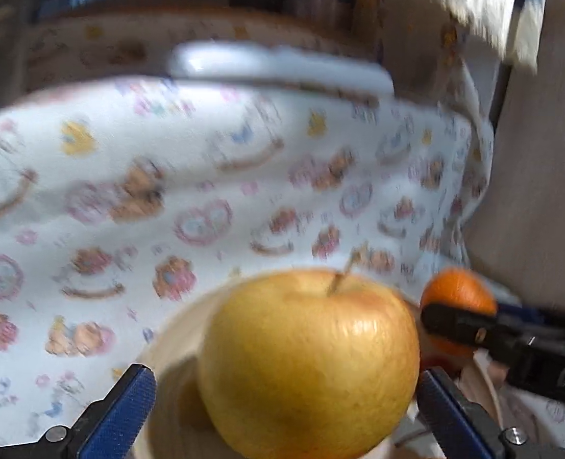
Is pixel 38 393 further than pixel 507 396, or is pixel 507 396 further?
pixel 507 396

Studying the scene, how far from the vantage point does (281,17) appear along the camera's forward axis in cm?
27.1

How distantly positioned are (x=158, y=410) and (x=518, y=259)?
38.9 cm

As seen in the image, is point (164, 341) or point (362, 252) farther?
point (362, 252)

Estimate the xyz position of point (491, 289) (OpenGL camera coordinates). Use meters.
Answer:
(0.239, -0.060, -0.296)

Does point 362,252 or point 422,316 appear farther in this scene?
point 362,252

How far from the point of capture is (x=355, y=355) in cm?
8.1

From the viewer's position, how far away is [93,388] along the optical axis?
0.137 m

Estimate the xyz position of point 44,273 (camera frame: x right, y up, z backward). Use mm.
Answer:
(-132, -18, -136)

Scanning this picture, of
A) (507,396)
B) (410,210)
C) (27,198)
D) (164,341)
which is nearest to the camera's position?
(27,198)

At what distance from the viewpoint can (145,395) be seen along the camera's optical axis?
0.295 ft

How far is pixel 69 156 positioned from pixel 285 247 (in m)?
0.168

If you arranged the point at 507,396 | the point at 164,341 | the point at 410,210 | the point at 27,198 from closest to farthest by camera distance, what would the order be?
the point at 27,198 < the point at 164,341 < the point at 507,396 < the point at 410,210

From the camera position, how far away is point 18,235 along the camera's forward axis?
0.379ft

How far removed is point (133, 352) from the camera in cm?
16.6

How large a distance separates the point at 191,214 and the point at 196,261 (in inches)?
1.56

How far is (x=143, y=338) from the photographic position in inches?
6.94

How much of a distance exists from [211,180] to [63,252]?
0.300 ft

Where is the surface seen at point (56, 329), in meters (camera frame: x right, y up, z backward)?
(-0.146, -0.058, -0.155)

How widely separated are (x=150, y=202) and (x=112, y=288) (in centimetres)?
6.5

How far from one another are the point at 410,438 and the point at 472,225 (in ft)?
0.999

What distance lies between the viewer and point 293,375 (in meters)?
0.079

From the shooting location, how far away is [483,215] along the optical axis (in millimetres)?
333
